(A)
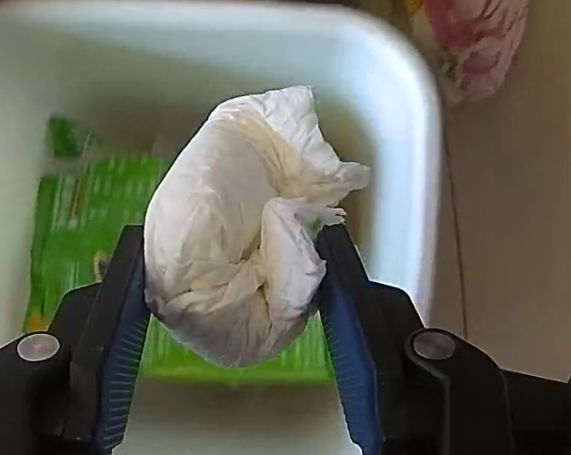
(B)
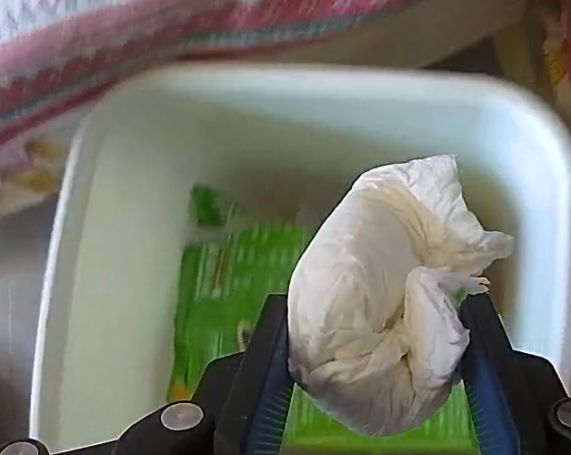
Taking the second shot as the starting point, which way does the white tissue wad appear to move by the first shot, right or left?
left
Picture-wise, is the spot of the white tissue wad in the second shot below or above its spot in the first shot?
below
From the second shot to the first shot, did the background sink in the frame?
no
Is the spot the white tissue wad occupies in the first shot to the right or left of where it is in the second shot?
left
